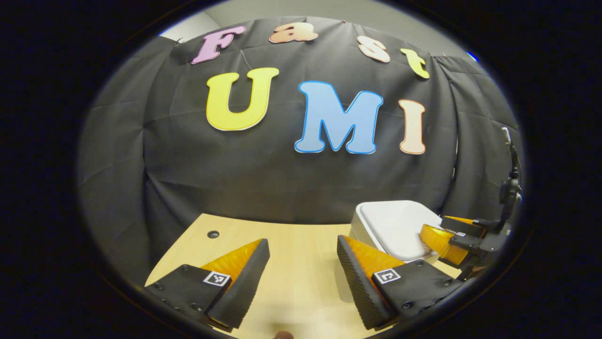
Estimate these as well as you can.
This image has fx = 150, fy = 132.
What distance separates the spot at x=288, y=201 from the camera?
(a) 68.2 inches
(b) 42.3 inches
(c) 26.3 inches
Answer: c
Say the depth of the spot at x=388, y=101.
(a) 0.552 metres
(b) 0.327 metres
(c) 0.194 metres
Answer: a
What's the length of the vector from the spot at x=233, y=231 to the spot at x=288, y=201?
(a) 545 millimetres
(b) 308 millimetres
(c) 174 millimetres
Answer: b
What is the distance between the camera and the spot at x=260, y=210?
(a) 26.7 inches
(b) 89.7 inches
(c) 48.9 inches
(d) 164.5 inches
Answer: a
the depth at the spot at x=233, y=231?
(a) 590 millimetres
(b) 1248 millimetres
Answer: a
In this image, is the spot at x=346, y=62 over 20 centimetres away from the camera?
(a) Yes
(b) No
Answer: a
